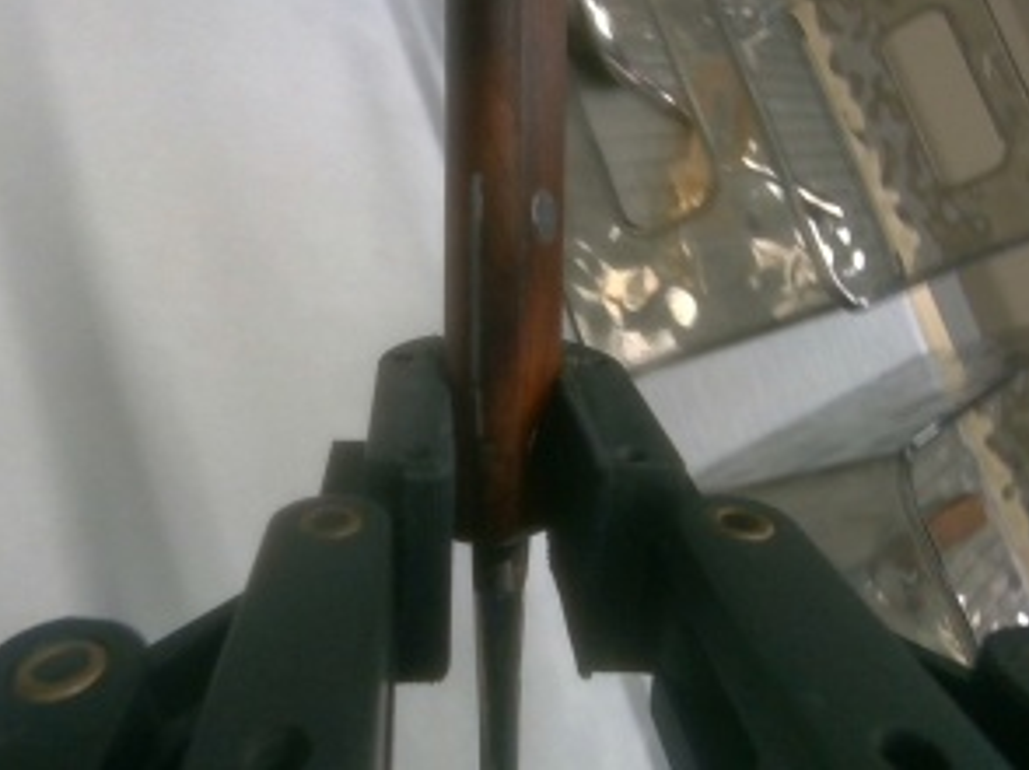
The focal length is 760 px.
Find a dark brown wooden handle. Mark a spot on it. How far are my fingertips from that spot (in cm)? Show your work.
Where the fingertips would meet: pixel (486, 395), depth ≈ 11.2 cm
Dark brown wooden handle: pixel (523, 169), depth ≈ 7.9 cm
Forward = object depth - fingertip depth = 7.9 - 11.2 = -3.3 cm
Right of the fingertips ≈ 0.1 cm
Down from the fingertips ≈ -2.5 cm
Straight-line distance = √(forward² + right² + down²) = √((-3.3)² + 0.1² + (-2.5)²) = 4.1 cm
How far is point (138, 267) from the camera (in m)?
0.157
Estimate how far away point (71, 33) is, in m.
0.163
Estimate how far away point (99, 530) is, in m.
0.138
